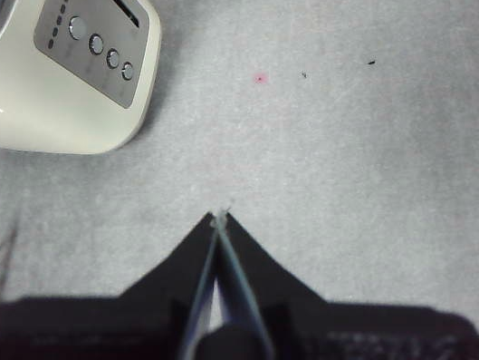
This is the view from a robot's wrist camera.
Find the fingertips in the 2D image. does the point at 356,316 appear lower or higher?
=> Lower.
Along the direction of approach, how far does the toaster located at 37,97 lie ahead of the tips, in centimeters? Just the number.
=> 12.0
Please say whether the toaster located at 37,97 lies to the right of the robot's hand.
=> No.
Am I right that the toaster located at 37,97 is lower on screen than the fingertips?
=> No.
